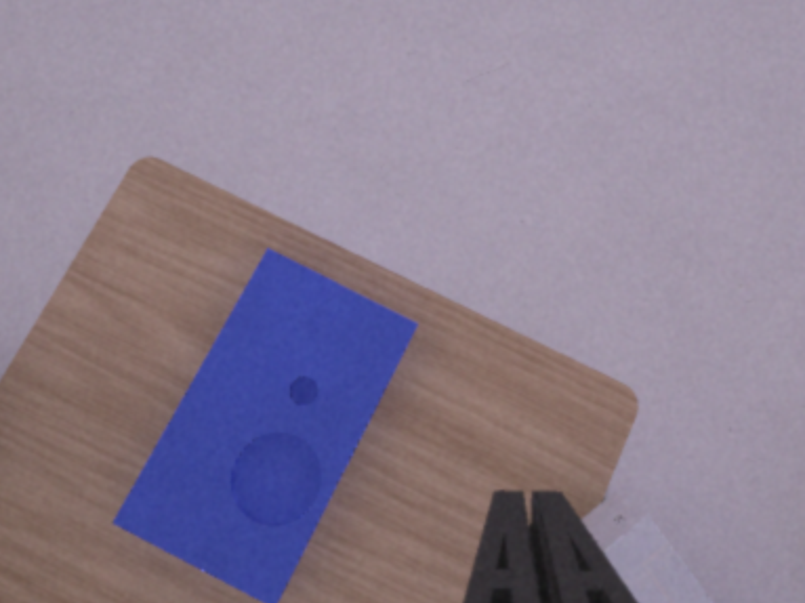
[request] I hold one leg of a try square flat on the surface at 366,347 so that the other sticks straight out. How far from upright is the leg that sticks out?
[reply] 0°
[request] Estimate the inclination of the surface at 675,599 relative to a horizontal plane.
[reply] 0°
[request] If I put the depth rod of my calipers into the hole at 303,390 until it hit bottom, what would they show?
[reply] 0.005 meters
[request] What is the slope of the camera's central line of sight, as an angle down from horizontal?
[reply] 84°
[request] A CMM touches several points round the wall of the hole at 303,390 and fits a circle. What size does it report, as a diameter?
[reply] 0.013 meters
